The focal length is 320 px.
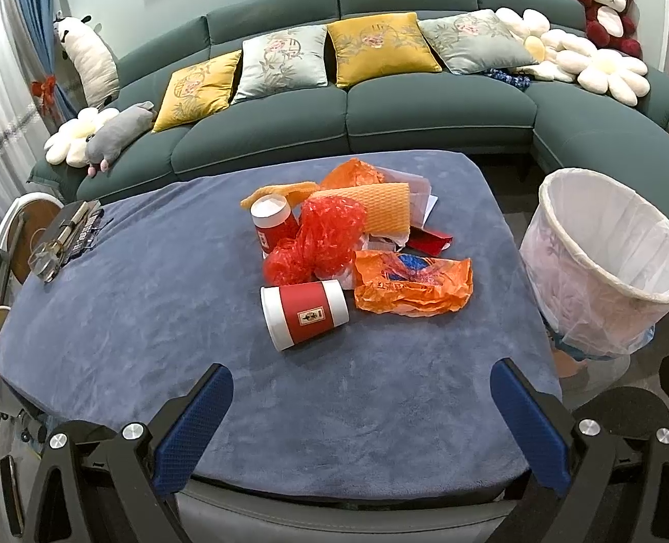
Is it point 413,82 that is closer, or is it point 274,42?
point 413,82

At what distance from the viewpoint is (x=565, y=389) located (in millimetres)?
390

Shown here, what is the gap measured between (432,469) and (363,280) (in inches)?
8.61

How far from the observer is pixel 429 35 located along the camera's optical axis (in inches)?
41.26

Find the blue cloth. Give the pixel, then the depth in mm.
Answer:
[153,327], 416 mm

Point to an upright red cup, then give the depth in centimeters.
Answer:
[271, 223], 40.1 centimeters

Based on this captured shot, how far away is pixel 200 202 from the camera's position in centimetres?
61.9

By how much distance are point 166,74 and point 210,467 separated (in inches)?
73.44

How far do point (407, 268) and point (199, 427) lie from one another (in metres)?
0.323

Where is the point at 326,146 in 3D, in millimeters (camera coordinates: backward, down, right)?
(-1036, -431, -33)

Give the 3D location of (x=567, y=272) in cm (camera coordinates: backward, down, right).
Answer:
(-27.7, 0.2, 25.4)

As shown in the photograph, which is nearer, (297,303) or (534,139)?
(297,303)

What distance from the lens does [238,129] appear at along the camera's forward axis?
1044 millimetres

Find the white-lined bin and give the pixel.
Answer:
(609, 266)

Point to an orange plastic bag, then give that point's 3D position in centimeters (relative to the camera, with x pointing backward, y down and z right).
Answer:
(412,284), at (-35.8, 1.5, 9.0)

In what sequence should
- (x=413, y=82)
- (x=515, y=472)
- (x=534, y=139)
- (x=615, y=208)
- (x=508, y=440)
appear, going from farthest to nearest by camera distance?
(x=413, y=82) → (x=534, y=139) → (x=615, y=208) → (x=508, y=440) → (x=515, y=472)

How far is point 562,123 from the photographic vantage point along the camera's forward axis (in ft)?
2.400

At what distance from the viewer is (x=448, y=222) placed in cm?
44.7

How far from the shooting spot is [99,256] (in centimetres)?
58.2

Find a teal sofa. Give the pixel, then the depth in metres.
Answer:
(440, 108), 0.913 metres

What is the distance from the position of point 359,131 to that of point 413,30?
640 mm

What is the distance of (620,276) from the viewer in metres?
0.359

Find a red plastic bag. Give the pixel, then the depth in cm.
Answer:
(322, 241), 35.6 cm
